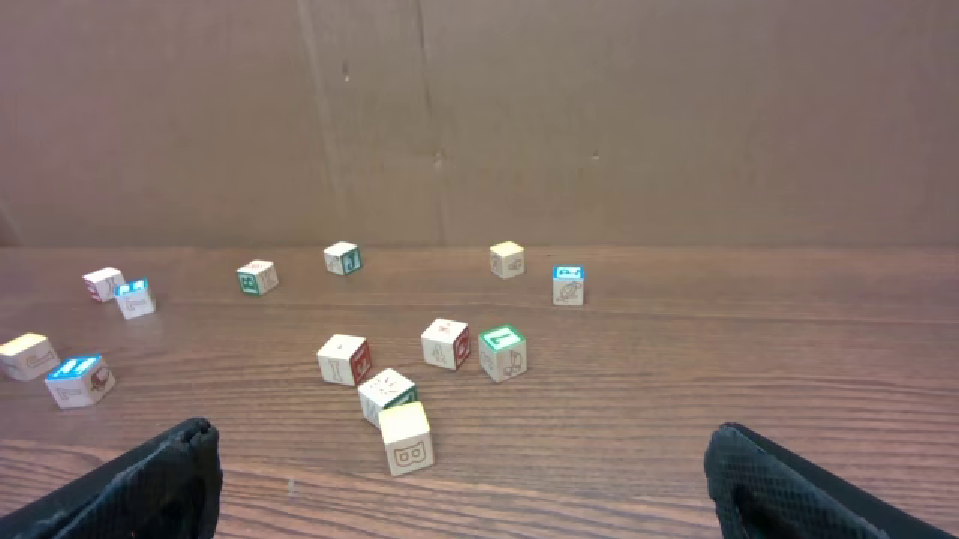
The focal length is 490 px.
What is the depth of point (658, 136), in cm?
54.7
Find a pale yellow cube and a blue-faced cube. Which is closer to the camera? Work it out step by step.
Pale yellow cube: pixel (405, 425), depth ≈ 31.3 cm
Blue-faced cube: pixel (81, 381), depth ≈ 39.2 cm
Comparison: 31.3 < 39.2
Closer to the camera: pale yellow cube
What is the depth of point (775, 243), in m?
0.58
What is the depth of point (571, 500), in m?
0.29
